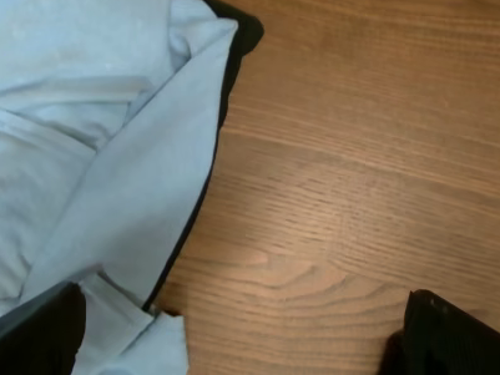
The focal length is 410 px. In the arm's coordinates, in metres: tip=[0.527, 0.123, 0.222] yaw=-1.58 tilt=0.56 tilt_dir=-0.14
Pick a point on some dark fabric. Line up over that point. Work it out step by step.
Dark fabric: pixel (447, 351)
Spot straight below the gripper: (222, 232)
Offset right in the image ~ 0.038 m
Offset up in the image ~ -0.005 m
Image right, in the arm's axes = (cos(yaw), sin(yaw)) = (cos(-1.58), sin(-1.58)) = (-0.009, -1.000)
Image up, in the arm's axes = (-sin(yaw), cos(yaw)) = (1.000, -0.009)
Move = offset right * image right + offset up * image up = 0.038 * (-0.009, -1.000) + (-0.005) * (1.000, -0.009) = (-0.005, -0.038) m
New position = tip + move = (0.527, 0.123) + (-0.005, -0.038) = (0.522, 0.085) m
Distance to move = sqrt((-0.005)**2 + (-0.038)**2) = 0.038 m
Lined up to begin with (within 0.02 m)? 0.038 >= 0.02, so no
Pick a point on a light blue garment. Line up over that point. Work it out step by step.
Light blue garment: pixel (39, 148)
Spot straight below the gripper: (222, 232)
Offset right in the image ~ -0.130 m
Offset up in the image ~ 0.059 m
Image right, in the arm's axes = (cos(yaw), sin(yaw)) = (cos(-1.58), sin(-1.58)) = (-0.009, -1.000)
Image up, in the arm's axes = (-sin(yaw), cos(yaw)) = (1.000, -0.009)
Move = offset right * image right + offset up * image up = -0.130 * (-0.009, -1.000) + 0.059 * (1.000, -0.009) = (0.060, 0.129) m
New position = tip + move = (0.527, 0.123) + (0.060, 0.129) = (0.587, 0.252) m
Distance to move = sqrt(0.060**2 + 0.129**2) = 0.142 m
Lined up to begin with (within 0.02 m)? 0.142 >= 0.02, so no
